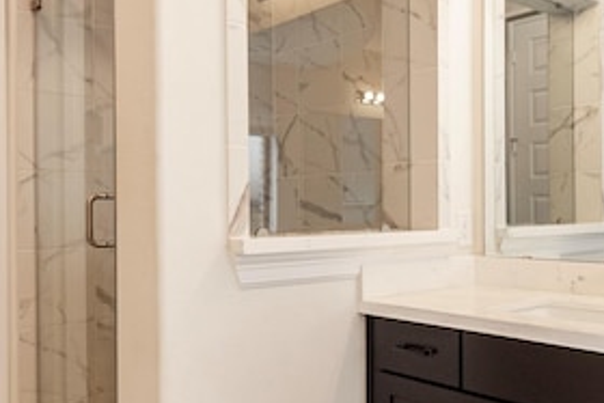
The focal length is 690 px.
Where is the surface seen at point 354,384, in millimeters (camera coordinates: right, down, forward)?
(153, 538, 2007)

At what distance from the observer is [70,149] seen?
253cm

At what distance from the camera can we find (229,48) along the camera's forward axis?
171cm

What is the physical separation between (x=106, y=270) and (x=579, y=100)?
1.64 metres

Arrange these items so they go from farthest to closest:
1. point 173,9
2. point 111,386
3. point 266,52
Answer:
point 266,52 → point 111,386 → point 173,9

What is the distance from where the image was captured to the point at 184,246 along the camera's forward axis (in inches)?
64.2

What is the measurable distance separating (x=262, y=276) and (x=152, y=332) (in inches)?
12.5

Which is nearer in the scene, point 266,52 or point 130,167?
point 130,167

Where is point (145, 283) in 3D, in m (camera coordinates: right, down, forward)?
(-0.38, 0.20, 1.64)

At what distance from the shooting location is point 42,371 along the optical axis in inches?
101

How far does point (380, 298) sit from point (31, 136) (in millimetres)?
1476

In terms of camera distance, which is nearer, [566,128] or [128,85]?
[128,85]

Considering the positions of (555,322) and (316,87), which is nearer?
(555,322)

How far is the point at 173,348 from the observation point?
161cm

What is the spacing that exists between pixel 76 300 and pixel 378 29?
4.82 ft

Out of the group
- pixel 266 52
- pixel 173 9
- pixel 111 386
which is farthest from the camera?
pixel 266 52

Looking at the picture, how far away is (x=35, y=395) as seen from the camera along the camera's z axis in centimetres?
257

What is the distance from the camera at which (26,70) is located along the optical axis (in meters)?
2.58

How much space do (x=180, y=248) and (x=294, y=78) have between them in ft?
4.10

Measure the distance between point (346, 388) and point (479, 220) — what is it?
0.82 m

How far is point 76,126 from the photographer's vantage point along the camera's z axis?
250 cm

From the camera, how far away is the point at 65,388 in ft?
8.20

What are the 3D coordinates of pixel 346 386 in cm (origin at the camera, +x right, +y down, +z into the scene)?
(13, 54, 198)
